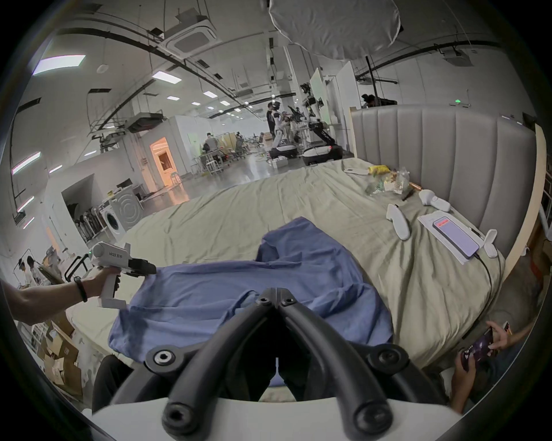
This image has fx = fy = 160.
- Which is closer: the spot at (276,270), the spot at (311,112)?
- The spot at (276,270)
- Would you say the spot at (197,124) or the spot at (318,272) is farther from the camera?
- The spot at (197,124)
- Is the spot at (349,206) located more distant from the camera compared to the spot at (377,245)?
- Yes
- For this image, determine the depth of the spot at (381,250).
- 339 millimeters
